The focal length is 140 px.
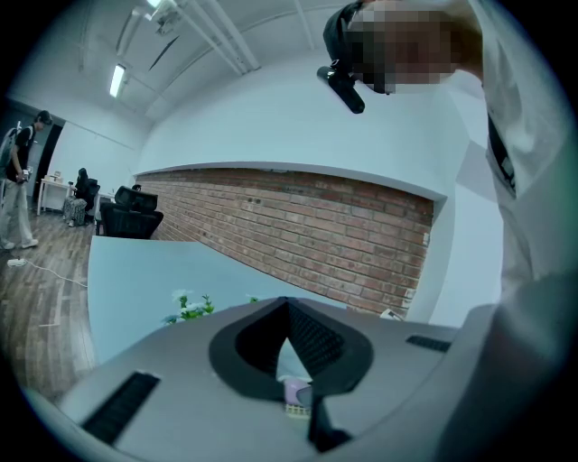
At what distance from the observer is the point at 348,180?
28.19 inches

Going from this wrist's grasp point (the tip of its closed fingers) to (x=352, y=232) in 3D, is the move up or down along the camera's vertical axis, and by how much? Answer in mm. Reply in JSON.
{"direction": "up", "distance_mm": 44}

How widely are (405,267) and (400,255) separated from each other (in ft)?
0.23

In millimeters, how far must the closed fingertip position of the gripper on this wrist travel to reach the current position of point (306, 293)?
642

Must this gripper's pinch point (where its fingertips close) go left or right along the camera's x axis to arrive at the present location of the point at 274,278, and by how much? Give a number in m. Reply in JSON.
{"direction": "left", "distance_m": 0.096}

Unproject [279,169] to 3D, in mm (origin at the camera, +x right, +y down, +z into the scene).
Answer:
(-57, -387, 812)

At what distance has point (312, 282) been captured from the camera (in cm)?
72.8

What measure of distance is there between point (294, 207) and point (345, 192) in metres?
0.30

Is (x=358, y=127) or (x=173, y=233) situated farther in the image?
(x=173, y=233)

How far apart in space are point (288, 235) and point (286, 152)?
483mm

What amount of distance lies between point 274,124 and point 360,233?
33.92 inches

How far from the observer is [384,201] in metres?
0.64

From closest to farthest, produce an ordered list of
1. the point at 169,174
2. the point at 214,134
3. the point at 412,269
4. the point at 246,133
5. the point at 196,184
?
the point at 412,269, the point at 246,133, the point at 214,134, the point at 196,184, the point at 169,174

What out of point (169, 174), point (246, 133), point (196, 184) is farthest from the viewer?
point (169, 174)

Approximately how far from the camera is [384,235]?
0.63 metres

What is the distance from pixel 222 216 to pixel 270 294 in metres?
0.73

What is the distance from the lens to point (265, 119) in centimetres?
79.2

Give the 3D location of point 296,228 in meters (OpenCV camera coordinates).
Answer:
(0.047, -0.010, 0.793)

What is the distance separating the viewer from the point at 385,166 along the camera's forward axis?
1.740 ft

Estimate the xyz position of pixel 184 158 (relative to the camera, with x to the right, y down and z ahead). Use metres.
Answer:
(-1.071, -0.747, 1.108)

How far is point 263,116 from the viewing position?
0.81 metres

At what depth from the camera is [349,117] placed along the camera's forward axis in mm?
602

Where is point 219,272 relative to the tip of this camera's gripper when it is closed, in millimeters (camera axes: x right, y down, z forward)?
(-367, 165, 543)

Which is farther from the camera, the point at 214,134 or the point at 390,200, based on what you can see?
the point at 214,134

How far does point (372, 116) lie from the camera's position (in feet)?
1.84

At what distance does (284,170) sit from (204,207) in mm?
780

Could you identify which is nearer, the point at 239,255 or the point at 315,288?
the point at 315,288
